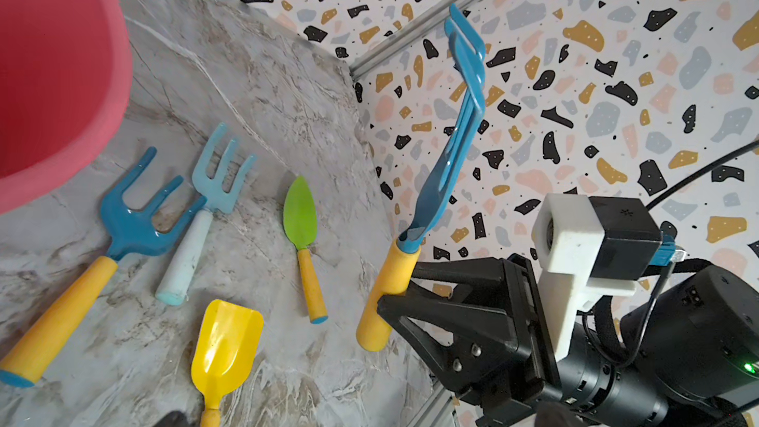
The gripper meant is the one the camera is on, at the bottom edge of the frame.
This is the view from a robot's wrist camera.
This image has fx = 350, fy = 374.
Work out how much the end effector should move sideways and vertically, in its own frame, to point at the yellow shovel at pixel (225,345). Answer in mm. left by 152 millimeters, then down by 187 millimeters
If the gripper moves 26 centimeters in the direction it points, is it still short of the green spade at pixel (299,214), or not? yes
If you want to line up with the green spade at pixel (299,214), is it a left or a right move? left
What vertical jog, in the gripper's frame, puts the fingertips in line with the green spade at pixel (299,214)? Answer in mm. down by 133 millimeters
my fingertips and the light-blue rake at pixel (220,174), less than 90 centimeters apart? yes
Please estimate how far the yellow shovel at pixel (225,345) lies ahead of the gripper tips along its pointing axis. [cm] 21.9 centimeters
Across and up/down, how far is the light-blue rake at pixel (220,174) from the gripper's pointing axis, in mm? left by 182 millimeters, then down by 52 millimeters
